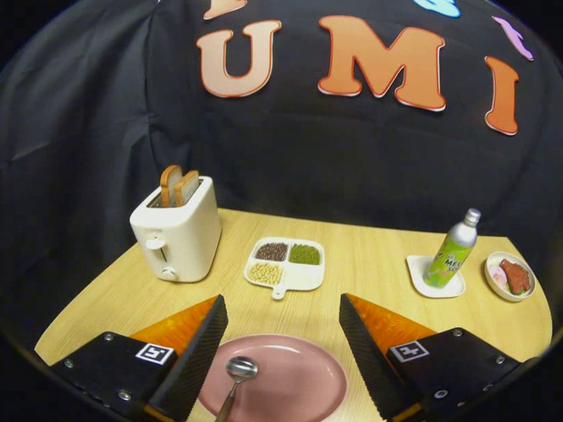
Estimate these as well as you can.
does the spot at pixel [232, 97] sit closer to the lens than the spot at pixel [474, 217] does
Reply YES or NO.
NO
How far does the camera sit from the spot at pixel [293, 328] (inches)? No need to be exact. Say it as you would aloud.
thirteen inches
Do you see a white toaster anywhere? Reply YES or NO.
YES
